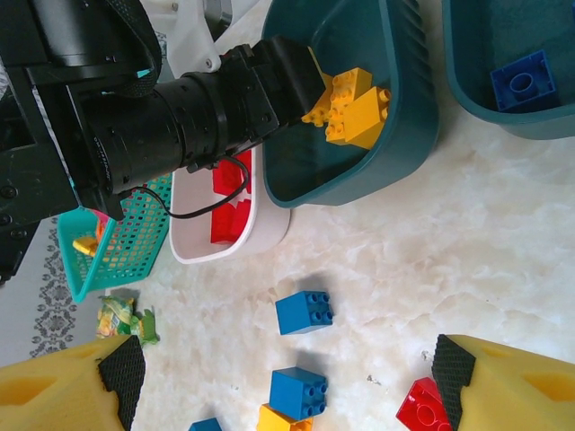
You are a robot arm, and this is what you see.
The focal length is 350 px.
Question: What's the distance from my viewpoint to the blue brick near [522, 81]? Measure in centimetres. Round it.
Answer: The depth is 23cm.

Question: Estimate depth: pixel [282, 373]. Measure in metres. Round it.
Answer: Looks like 0.32m.

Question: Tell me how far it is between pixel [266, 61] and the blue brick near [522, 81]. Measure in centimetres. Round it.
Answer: Around 17cm.

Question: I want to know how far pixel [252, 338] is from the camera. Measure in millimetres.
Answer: Roughly 397mm from the viewpoint.

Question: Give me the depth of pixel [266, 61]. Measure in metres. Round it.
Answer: Depth: 0.25m.

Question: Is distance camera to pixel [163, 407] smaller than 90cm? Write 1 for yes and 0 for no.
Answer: 1

